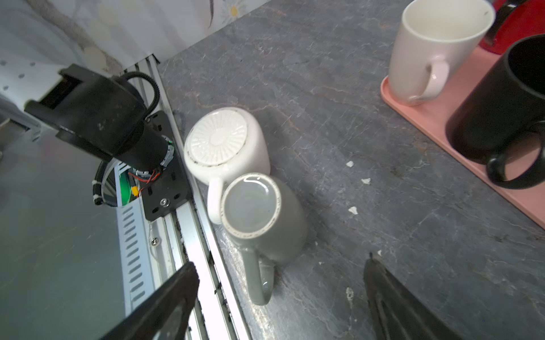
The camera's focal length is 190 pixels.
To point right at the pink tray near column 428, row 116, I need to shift 21cm to the right and 2cm up.
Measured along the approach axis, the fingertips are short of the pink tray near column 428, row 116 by 20cm.
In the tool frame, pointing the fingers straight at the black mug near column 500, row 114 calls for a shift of 21cm to the right and 4cm up.
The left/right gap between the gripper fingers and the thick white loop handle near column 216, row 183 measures 6cm to the left.
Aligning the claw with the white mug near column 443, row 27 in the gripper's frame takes 20cm to the right and 12cm up.
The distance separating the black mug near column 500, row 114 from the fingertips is 25cm.
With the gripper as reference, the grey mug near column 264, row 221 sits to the left.
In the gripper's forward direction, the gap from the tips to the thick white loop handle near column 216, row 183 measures 11cm.
